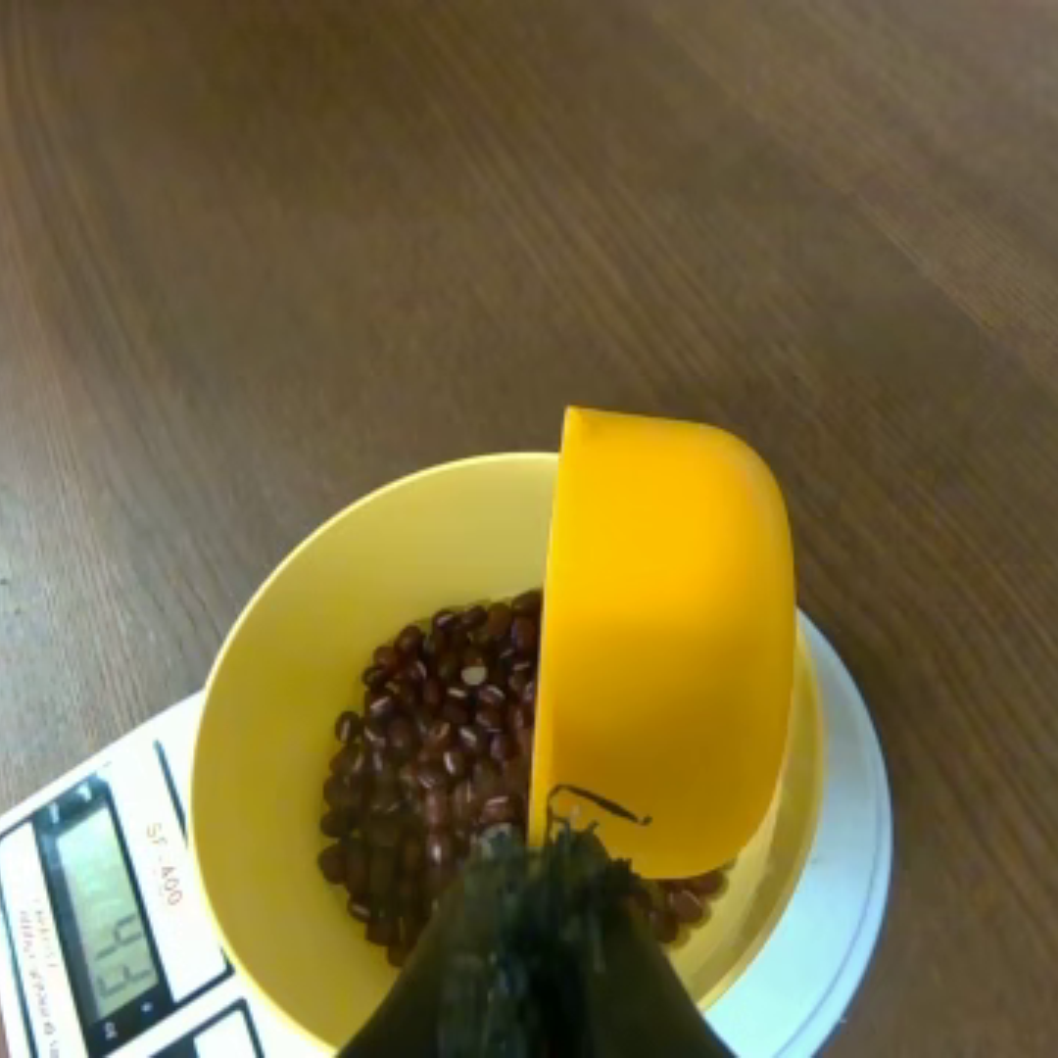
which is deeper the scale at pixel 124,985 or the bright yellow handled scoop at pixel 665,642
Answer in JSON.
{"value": "scale"}
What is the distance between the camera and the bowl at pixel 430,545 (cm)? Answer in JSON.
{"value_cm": 21.7}
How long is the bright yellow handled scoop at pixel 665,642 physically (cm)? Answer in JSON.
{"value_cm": 6.0}
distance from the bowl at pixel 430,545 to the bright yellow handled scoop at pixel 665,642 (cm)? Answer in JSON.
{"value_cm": 10.8}
